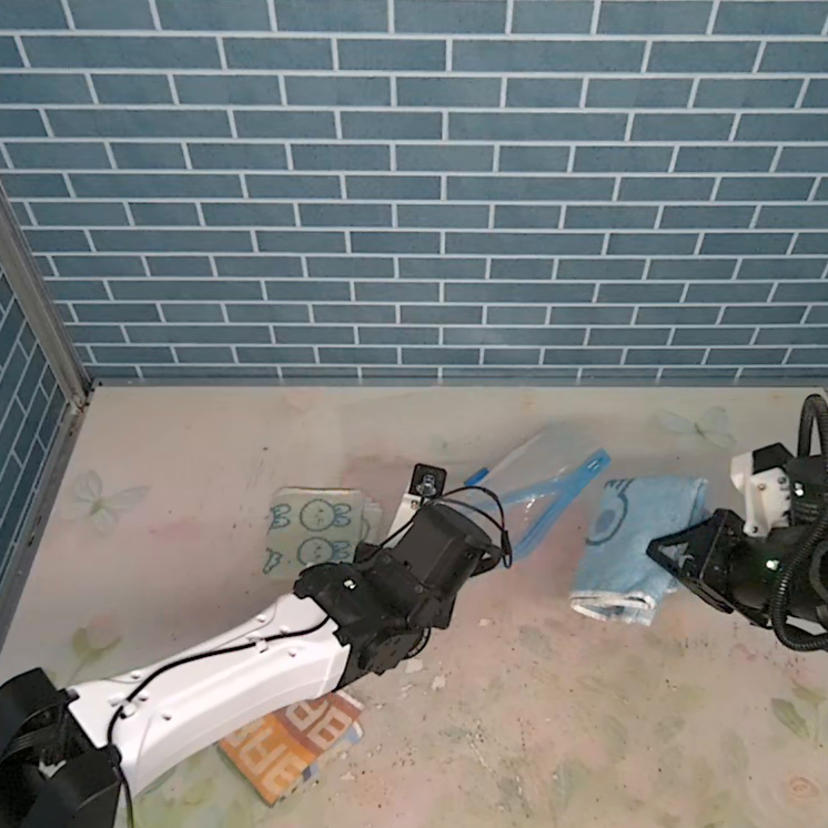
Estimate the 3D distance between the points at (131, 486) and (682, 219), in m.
0.81
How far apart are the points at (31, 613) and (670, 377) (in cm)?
96.1
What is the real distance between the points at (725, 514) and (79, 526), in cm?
82.2
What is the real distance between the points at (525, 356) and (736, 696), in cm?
56.2
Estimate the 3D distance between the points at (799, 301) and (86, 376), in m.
1.06
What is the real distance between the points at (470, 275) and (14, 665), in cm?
74.8
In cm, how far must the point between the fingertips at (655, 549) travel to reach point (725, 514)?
11.3
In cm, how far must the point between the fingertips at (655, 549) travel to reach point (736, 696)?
28.6
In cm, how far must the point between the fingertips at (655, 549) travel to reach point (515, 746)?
28.8
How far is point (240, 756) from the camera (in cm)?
85.7
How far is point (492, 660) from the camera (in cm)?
95.5
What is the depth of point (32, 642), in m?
0.97
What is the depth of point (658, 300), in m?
1.16
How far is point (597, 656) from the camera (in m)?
0.96
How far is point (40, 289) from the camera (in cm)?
110.7
